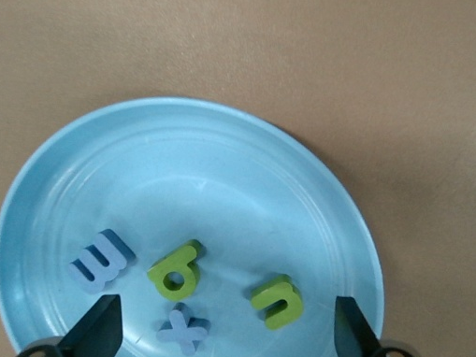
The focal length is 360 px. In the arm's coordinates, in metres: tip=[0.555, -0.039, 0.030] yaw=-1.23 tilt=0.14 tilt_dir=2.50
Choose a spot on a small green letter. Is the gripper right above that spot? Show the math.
Small green letter: pixel (174, 274)
Going straight down, the gripper lands at: (238, 284)
Error right in the image ≈ -0.035 m
Error up in the image ≈ 0.006 m
Image right, in the arm's axes = (cos(yaw), sin(yaw)) = (cos(-1.23), sin(-1.23)) = (0.334, -0.942)
Image up, in the arm's axes = (-sin(yaw), cos(yaw)) = (0.942, 0.334)
Move = error right × image right + error up × image up = -0.035 × (0.334, -0.942) + 0.006 × (0.942, 0.334) = (-0.006, 0.035) m
Goal = tip + move = (0.555, -0.039) + (-0.006, 0.035) = (0.549, -0.004) m
Distance to move = √((-0.006)² + 0.035²) = 0.036 m
Lined up (within 0.02 m)? 0.036 ≥ 0.02, so no
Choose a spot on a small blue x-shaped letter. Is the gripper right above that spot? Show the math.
Small blue x-shaped letter: pixel (182, 329)
Going straight down, the gripper lands at: (238, 284)
Error right in the image ≈ -0.031 m
Error up in the image ≈ -0.026 m
Image right, in the arm's axes = (cos(yaw), sin(yaw)) = (cos(-1.23), sin(-1.23)) = (0.334, -0.942)
Image up, in the arm's axes = (-sin(yaw), cos(yaw)) = (0.942, 0.334)
Move = error right × image right + error up × image up = -0.031 × (0.334, -0.942) + (-0.026) × (0.942, 0.334) = (-0.035, 0.021) m
Goal = tip + move = (0.555, -0.039) + (-0.035, 0.021) = (0.520, -0.018) m
Distance to move = √((-0.035)² + 0.021²) = 0.041 m
Lined up (within 0.02 m)? 0.041 ≥ 0.02, so no
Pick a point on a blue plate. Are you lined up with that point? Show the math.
Blue plate: pixel (165, 171)
Going straight down, the gripper lands at: (238, 284)
Error right in the image ≈ -0.036 m
Error up in the image ≈ 0.062 m
Image right, in the arm's axes = (cos(yaw), sin(yaw)) = (cos(-1.23), sin(-1.23)) = (0.334, -0.942)
Image up, in the arm's axes = (-sin(yaw), cos(yaw)) = (0.942, 0.334)
Move = error right × image right + error up × image up = -0.036 × (0.334, -0.942) + 0.062 × (0.942, 0.334) = (0.046, 0.055) m
Goal = tip + move = (0.555, -0.039) + (0.046, 0.055) = (0.601, 0.016) m
Distance to move = √(0.046² + 0.055²) = 0.072 m
Lined up (within 0.02 m)? 0.072 ≥ 0.02, so no
